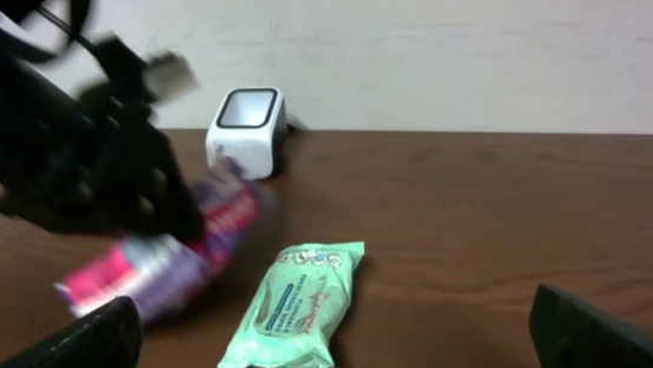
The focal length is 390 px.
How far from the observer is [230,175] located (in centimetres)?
33.9

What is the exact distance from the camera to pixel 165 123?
0.676 meters

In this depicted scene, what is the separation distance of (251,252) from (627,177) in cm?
43.6

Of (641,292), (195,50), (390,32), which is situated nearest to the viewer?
(641,292)

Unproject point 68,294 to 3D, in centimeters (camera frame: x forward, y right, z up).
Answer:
(27.0, -18.1, -7.8)

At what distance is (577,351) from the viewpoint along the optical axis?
0.078 m

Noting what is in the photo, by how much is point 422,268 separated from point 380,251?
0.139ft

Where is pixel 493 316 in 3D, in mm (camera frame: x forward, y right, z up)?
(295, 128, -101)

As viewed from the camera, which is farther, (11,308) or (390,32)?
(390,32)

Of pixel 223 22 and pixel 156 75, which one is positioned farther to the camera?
pixel 223 22

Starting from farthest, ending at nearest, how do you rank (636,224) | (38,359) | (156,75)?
1. (636,224)
2. (156,75)
3. (38,359)

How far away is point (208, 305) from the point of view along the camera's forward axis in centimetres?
32.5

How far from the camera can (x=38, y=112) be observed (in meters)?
0.186

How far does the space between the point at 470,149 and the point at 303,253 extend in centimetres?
32.1

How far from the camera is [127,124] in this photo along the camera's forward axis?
0.680ft

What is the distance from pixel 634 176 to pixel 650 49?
0.552ft

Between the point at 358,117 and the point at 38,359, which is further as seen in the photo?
the point at 358,117

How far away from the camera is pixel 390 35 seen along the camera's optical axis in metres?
0.528

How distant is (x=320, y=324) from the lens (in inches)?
10.26

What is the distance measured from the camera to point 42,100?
18.8 cm

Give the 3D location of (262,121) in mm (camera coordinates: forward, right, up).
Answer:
(490, -81, 79)

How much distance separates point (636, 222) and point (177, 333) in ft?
1.429

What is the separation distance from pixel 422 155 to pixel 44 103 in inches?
16.91
